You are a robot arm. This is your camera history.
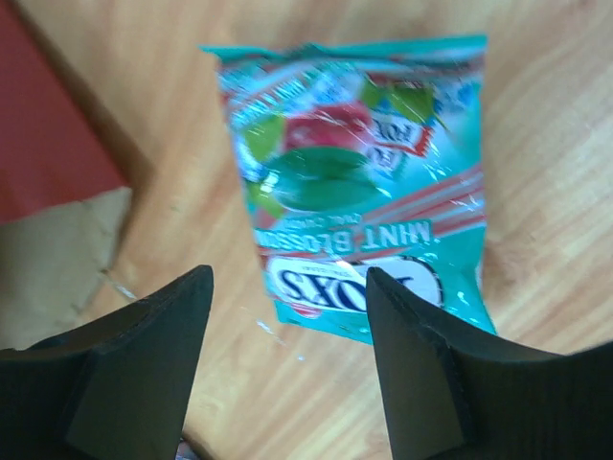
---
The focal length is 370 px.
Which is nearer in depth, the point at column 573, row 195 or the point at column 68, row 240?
The point at column 573, row 195.
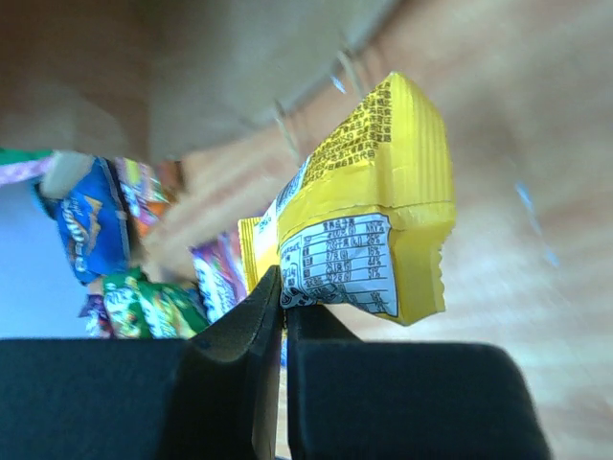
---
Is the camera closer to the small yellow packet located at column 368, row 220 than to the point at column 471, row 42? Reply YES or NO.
YES.
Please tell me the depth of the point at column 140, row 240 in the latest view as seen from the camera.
53.1 centimeters.
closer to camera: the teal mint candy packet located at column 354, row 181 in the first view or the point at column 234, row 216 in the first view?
The teal mint candy packet located at column 354, row 181 in the first view.
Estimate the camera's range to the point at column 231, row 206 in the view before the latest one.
24.2 centimeters.
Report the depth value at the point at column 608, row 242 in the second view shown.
16.2 centimeters.
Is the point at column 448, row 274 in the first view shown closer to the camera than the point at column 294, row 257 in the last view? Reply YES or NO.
NO.
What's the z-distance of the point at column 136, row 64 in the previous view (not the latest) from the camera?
24.4 centimeters.
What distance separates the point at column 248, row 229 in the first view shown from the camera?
24.0 centimeters.
